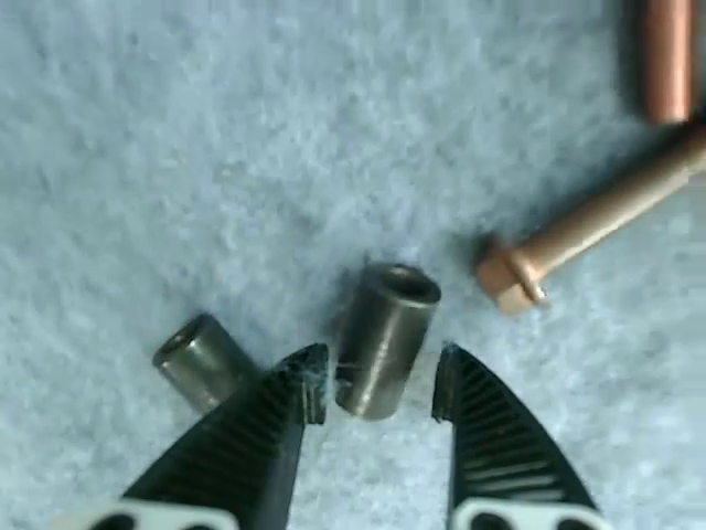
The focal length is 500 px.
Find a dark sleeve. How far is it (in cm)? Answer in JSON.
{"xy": [386, 331], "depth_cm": 10.7}
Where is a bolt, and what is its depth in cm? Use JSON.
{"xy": [586, 228], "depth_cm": 10.2}
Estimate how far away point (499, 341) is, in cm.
12.6
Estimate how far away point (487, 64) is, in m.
0.099
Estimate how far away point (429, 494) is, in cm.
15.0
